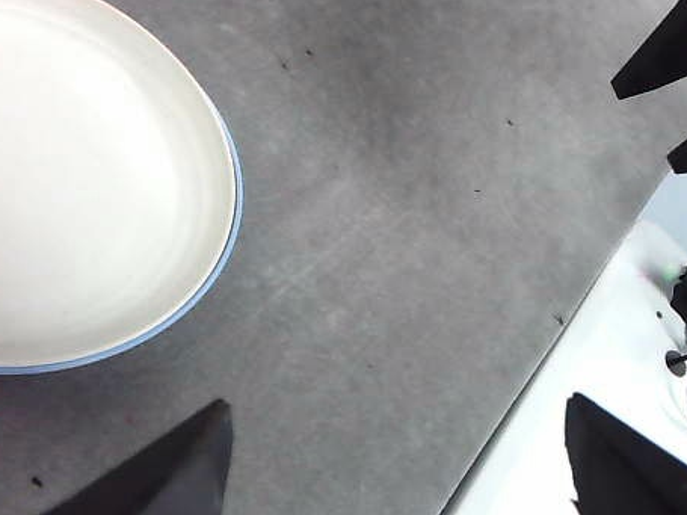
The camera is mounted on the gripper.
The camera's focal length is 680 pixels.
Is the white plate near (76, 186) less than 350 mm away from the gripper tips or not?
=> Yes.
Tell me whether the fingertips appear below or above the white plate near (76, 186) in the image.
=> Below.
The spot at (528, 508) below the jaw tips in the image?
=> Yes.
